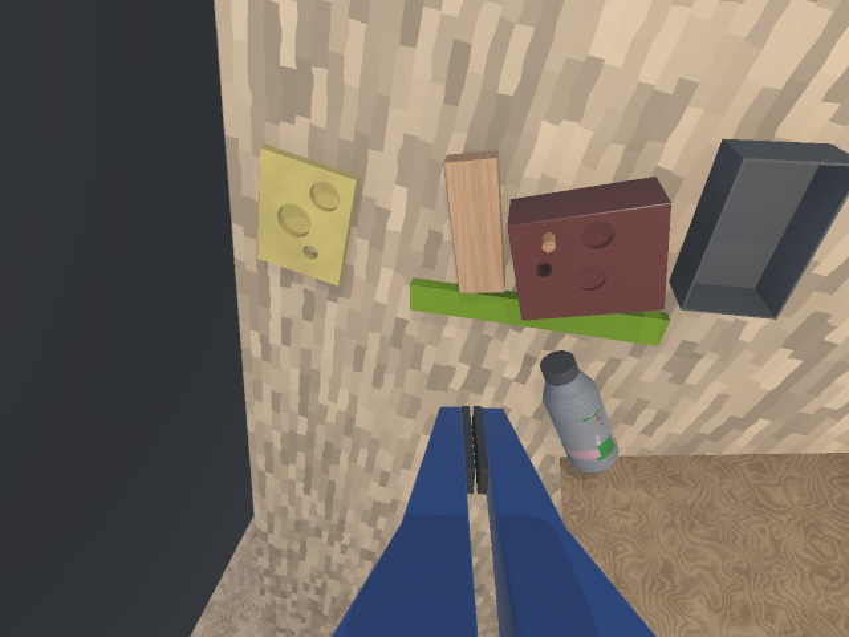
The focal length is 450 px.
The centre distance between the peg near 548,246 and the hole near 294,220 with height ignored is 20.1 cm.
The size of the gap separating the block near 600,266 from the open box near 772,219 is 1.3 cm.
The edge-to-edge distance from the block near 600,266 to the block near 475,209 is 0.7 cm.
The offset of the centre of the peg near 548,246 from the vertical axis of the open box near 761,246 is 12.9 cm.
